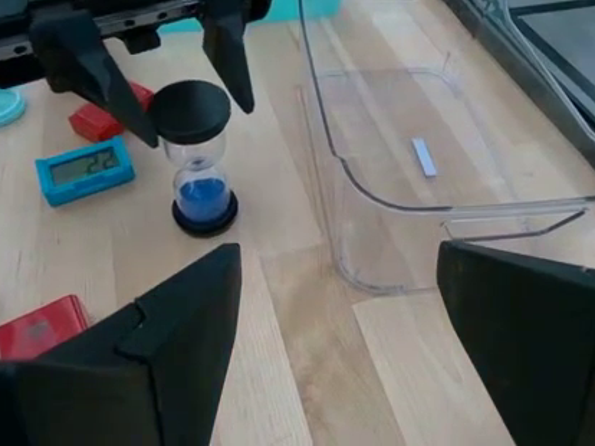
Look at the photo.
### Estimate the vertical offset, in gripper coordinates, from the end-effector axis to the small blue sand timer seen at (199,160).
2.7 cm down.

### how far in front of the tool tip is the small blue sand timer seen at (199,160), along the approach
16.3 cm.

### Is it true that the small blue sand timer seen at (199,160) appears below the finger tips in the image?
No.

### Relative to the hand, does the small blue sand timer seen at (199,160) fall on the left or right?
Left.

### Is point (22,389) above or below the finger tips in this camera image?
Below.

